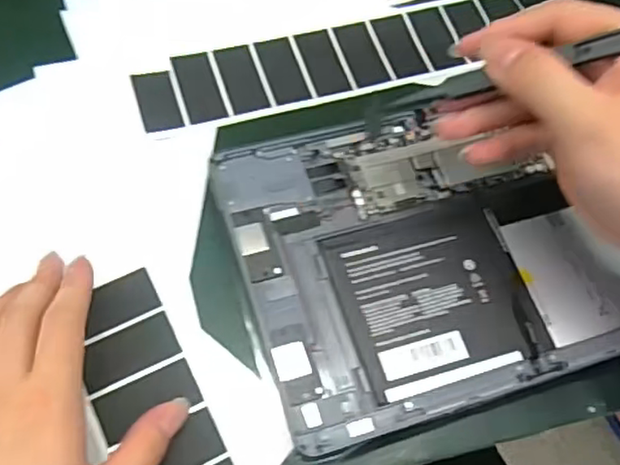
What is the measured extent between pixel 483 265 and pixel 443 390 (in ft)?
0.237

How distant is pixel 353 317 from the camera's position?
1.038ft

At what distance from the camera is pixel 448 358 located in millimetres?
310

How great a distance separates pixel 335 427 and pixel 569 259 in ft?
0.524

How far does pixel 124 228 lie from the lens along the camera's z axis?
0.339 metres

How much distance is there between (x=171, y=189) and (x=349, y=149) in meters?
0.103

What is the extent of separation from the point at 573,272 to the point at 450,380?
96mm

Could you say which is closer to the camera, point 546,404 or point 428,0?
point 546,404

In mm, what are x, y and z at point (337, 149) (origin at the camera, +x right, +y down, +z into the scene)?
(15, -47, 358)

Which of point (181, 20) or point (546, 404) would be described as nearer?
point (546, 404)

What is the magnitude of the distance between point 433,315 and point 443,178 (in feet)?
0.272

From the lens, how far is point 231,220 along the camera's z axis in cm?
32.7

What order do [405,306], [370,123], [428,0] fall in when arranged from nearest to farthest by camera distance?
1. [405,306]
2. [370,123]
3. [428,0]

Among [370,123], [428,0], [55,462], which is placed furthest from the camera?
[428,0]

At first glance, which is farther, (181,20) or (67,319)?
(181,20)

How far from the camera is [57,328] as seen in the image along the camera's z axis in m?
0.275

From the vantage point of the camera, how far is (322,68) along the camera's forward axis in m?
0.403

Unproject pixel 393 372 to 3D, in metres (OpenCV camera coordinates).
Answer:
(0.040, 0.069, 0.305)

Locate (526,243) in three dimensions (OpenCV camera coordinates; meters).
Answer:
(0.117, 0.006, 0.344)

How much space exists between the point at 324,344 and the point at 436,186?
0.114 metres

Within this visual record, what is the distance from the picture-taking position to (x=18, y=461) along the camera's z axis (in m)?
0.231

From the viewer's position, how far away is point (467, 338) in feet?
1.040

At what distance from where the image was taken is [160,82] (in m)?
0.379
